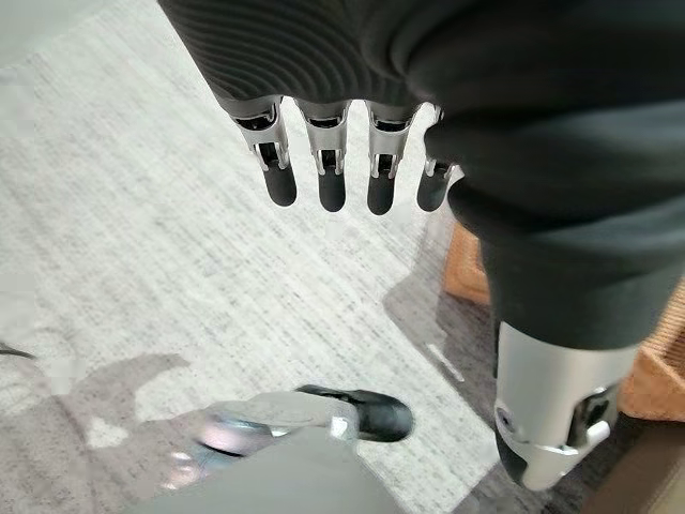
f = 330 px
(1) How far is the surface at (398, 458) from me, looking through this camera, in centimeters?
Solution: It's 50.1cm away.
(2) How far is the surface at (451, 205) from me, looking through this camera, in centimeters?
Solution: It's 7.4cm away.
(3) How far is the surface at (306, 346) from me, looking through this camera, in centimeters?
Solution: It's 53.5cm away.
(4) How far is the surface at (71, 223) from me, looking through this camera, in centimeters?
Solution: It's 56.9cm away.
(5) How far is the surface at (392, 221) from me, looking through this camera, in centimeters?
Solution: It's 61.2cm away.
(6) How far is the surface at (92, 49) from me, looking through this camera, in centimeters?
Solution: It's 67.3cm away.
